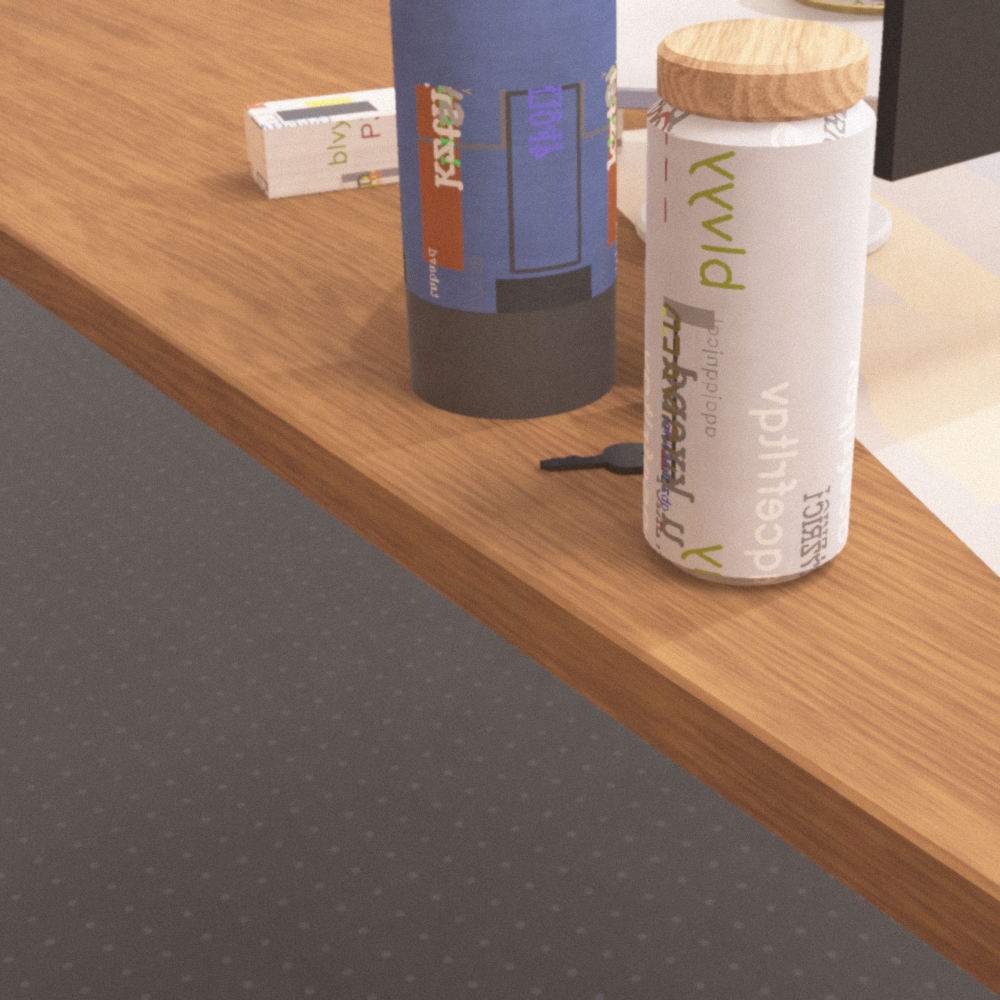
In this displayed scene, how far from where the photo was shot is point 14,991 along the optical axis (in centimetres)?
128.6

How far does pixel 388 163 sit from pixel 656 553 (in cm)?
38.8

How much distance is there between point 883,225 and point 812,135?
33.2 centimetres

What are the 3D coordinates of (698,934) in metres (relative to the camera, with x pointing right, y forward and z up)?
(0.141, 1.320, -0.309)

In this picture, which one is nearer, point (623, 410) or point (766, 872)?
point (623, 410)

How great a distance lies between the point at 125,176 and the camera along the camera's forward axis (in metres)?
0.921

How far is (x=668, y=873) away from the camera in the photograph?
1.381 meters

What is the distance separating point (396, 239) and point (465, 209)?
0.690 feet

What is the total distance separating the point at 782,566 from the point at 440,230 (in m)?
0.176

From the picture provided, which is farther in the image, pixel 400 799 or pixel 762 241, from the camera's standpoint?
pixel 400 799

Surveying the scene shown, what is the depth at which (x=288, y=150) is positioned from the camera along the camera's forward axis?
34.32 inches

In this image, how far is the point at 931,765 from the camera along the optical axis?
0.461m

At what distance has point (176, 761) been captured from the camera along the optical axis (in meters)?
1.527

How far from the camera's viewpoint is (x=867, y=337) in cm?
70.8

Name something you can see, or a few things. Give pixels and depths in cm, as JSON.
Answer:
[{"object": "key", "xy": [610, 460], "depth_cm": 61.2}]

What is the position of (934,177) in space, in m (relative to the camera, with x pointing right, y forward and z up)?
(0.207, 0.883, 0.153)

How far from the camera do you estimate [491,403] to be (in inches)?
25.54

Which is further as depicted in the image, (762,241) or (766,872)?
(766,872)
